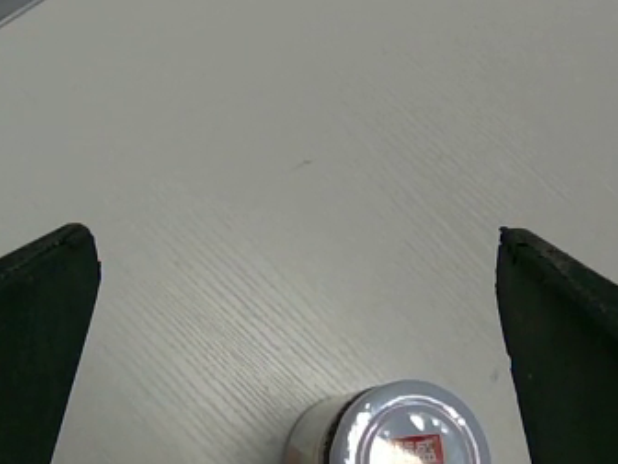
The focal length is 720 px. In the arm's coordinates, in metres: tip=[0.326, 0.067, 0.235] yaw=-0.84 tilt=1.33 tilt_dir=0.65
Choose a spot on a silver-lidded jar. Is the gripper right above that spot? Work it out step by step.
Silver-lidded jar: pixel (389, 463)
Where the gripper would land: (171, 386)
Offset right in the picture ≈ 0.071 m
Offset up in the picture ≈ -0.037 m
Picture right, in the arm's axes = (cos(yaw), sin(yaw)) = (cos(-0.84), sin(-0.84)) = (0.667, -0.745)
Picture up, in the arm's axes = (-sin(yaw), cos(yaw)) = (0.745, 0.667)
Move = offset right * picture right + offset up * picture up = 0.071 * (0.667, -0.745) + (-0.037) * (0.745, 0.667) = (0.020, -0.078) m
New position = tip + move = (0.326, 0.067) + (0.020, -0.078) = (0.346, -0.011) m
Length of the move = sqrt(0.020^2 + (-0.078)^2) = 0.081 m
Lined up (within 0.02 m)? 0.081 >= 0.02, so no
